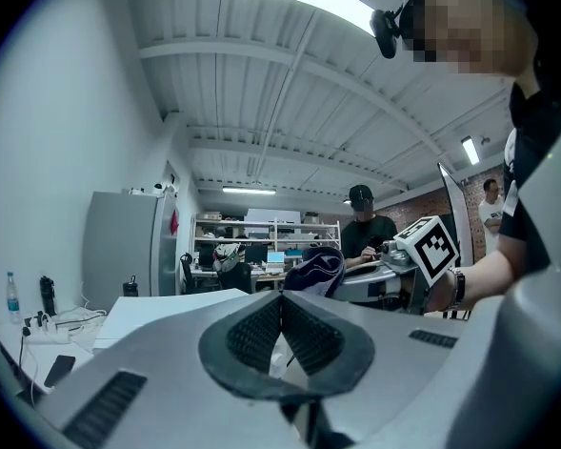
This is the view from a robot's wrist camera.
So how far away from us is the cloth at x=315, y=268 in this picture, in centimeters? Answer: 18.5 cm.
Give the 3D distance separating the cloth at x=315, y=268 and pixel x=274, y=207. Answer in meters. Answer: 3.976 m.
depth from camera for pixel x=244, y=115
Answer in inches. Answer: 64.7 in.
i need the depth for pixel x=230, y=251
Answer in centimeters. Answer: 151.4 cm.
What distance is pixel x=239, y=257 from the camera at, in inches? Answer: 65.8 in.
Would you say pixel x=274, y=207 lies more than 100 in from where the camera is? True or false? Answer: True.
